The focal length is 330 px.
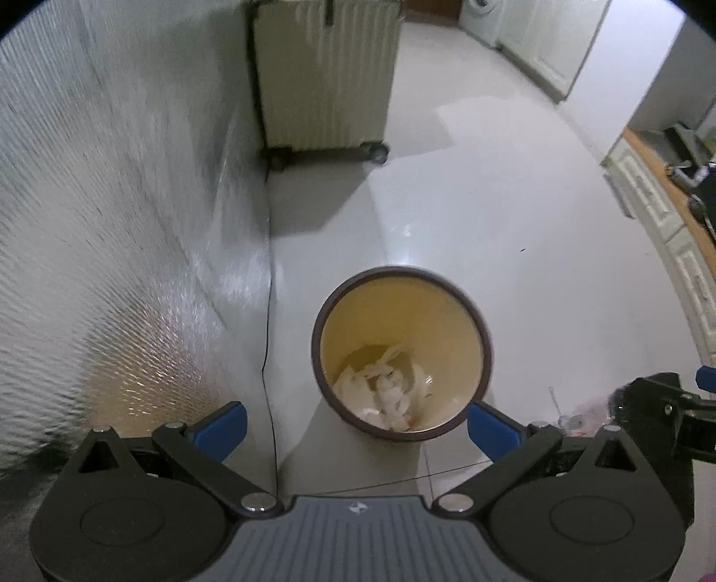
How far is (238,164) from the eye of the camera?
48.3 centimetres

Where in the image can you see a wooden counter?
(658, 165)

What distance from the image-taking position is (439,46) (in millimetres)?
1463

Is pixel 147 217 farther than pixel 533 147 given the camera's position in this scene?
No

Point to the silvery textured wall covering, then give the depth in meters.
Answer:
(112, 223), 0.132 meters

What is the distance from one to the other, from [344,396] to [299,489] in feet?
0.668

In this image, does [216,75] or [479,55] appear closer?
[216,75]

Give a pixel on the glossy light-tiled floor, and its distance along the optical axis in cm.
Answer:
[514, 250], 83.1 cm

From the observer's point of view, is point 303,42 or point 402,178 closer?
point 303,42

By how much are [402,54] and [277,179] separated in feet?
4.010

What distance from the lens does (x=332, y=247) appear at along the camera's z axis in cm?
78.8

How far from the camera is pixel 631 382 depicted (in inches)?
26.11

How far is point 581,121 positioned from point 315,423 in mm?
1759

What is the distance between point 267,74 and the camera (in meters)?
0.604

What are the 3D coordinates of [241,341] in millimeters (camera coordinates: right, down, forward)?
(-163, 22, 455)

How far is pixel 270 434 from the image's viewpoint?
57.3cm

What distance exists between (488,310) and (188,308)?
2.202 feet

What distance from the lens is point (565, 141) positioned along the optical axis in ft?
3.708

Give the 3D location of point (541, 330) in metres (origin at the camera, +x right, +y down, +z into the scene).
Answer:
(0.457, 0.010, 0.740)

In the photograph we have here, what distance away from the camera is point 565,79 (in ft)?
3.703
